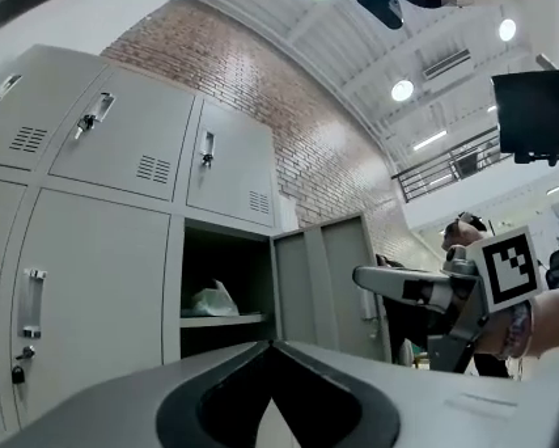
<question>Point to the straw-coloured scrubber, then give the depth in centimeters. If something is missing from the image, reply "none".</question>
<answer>none</answer>
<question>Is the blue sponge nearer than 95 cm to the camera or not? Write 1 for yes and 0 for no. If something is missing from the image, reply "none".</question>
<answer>none</answer>
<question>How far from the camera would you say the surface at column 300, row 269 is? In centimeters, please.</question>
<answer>Its depth is about 49 cm.</answer>
